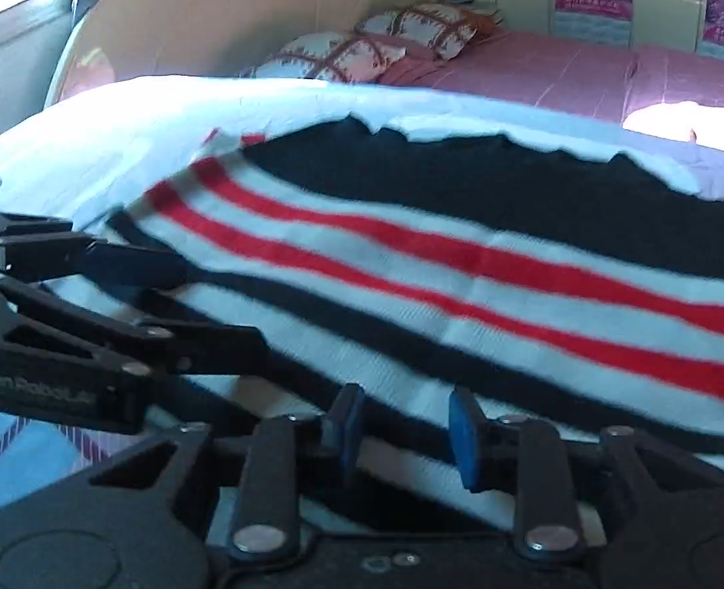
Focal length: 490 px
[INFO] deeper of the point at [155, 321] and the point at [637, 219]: the point at [637, 219]
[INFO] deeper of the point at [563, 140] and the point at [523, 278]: the point at [563, 140]
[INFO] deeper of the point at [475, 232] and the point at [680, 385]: the point at [475, 232]
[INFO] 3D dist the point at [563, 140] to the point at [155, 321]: 31.9 cm
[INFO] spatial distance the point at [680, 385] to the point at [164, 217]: 30.0 cm
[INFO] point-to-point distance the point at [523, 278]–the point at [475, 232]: 4.2 cm
